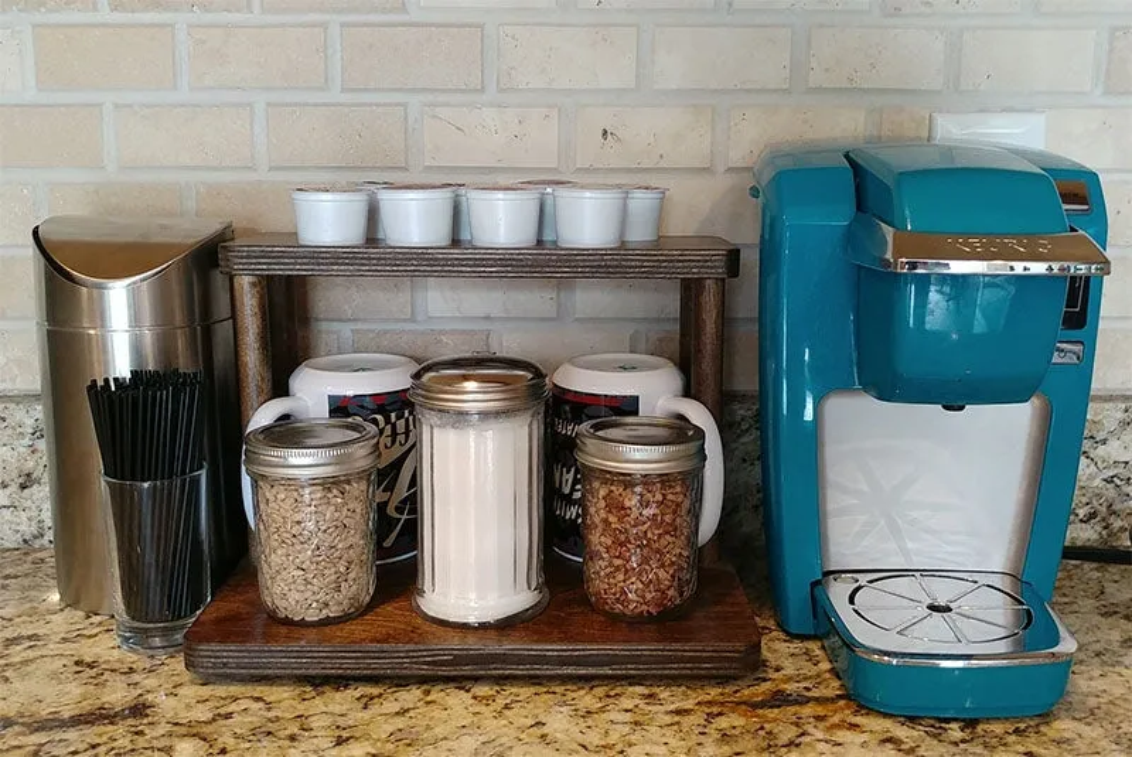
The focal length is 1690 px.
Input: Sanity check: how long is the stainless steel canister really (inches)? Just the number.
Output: 8.8
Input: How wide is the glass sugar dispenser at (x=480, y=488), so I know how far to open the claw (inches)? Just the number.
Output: 2.5
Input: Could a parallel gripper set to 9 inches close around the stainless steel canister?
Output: Yep.
